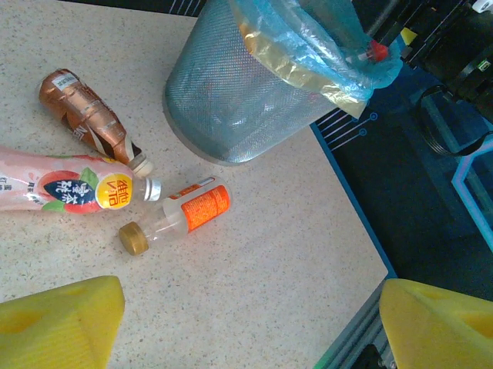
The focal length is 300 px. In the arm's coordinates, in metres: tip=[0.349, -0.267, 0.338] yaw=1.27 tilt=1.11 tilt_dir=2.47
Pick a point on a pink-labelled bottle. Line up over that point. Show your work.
Pink-labelled bottle: pixel (79, 184)
Spot straight below the gripper: (77, 332)
Error right in the image ~ -0.044 m
Error up in the image ~ 0.142 m
Image right, in the arm's axes = (cos(yaw), sin(yaw)) = (cos(1.27), sin(1.27)) = (0.296, 0.955)
Image up, in the arm's axes = (-sin(yaw), cos(yaw)) = (-0.955, 0.296)
Move = error right * image right + error up * image up = -0.044 * (0.296, 0.955) + 0.142 * (-0.955, 0.296) = (-0.149, 0.000) m
Target = tip + move = (0.349, -0.267) + (-0.149, 0.000) = (0.200, -0.267) m
Distance to move = sqrt((-0.149)**2 + 0.000**2) = 0.149 m
Already lined up (within 0.02 m)? 0.149 >= 0.02, so no
